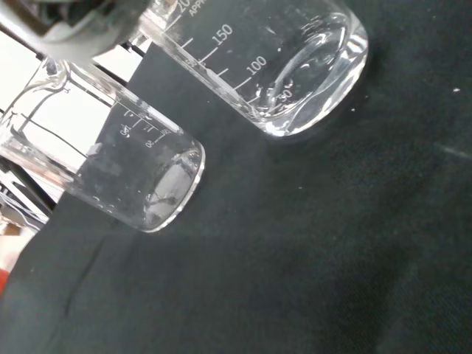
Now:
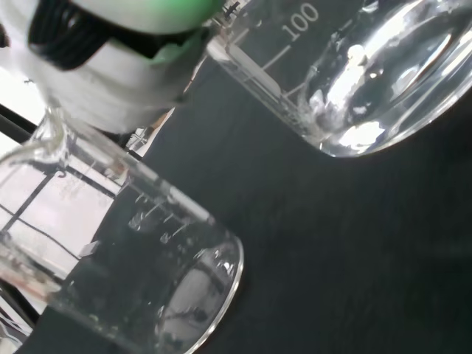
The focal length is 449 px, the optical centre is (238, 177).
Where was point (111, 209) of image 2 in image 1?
[108, 119]
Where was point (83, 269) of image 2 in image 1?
[89, 165]
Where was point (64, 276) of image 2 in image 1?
[75, 171]
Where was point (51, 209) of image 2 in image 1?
[62, 121]
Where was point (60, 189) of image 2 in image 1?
[68, 107]
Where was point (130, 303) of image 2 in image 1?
[122, 189]
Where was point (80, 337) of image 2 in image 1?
[89, 217]
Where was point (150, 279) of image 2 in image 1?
[137, 173]
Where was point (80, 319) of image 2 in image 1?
[87, 199]
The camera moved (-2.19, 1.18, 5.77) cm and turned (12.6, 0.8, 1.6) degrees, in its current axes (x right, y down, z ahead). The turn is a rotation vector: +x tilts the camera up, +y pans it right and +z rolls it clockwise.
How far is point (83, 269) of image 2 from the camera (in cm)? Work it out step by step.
Match in image 1: (89, 165)
Lens distortion: small
Corrected for the turn = (89, 165) rotated by (-12.6, -0.8, -1.6) degrees = (80, 269)
Disparity in x = 80 - 83 = -3 px, too small to triangulate
Depth by eye ≈ 15.9 cm
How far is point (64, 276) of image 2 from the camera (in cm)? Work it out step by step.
Match in image 1: (75, 171)
Lens distortion: small
Corrected for the turn = (75, 171) rotated by (-12.6, -0.8, -1.6) degrees = (65, 276)
Disparity in x = 65 - 64 = 1 px, too small to triangulate
Depth by eye ≈ 15.7 cm
